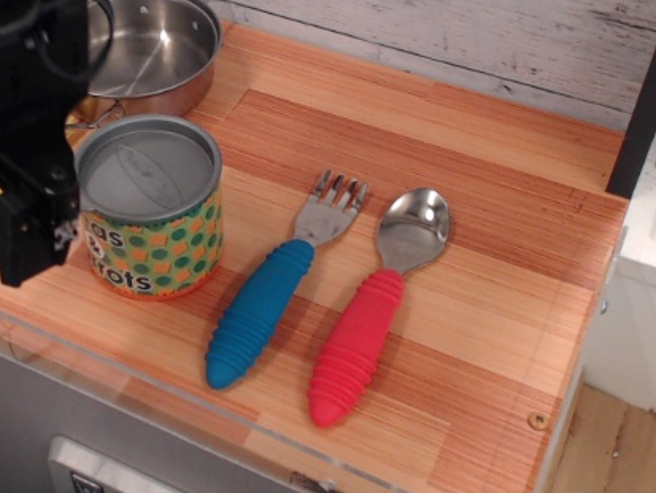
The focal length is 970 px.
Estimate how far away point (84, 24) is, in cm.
33.3
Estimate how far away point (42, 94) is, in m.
0.339
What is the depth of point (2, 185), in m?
0.349
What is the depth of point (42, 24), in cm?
32.0
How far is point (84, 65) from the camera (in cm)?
34.5
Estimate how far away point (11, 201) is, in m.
0.329
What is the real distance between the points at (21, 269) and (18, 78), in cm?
7.1
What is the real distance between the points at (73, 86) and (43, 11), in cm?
3.7
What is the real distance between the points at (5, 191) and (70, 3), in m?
0.068
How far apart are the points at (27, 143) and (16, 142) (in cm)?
0.4
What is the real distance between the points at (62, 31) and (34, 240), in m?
0.074
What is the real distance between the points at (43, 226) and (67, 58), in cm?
5.9
